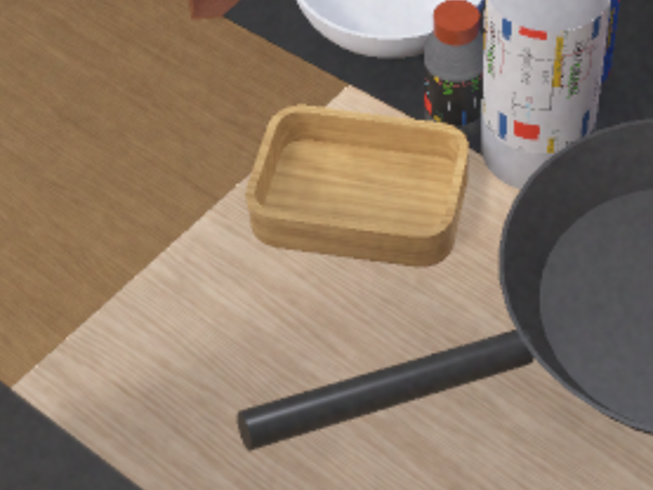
nearer item, pixel x=647, y=302 vs pixel x=71, y=458	pixel x=71, y=458
nearer item, pixel x=632, y=90 vs pixel x=618, y=380	pixel x=618, y=380
pixel x=71, y=458 distance from pixel x=491, y=60	55.4 cm
pixel x=592, y=335 camera depth	83.7 cm
pixel x=491, y=60 range from camera	84.3 cm
camera range to pixel x=347, y=415	75.7 cm
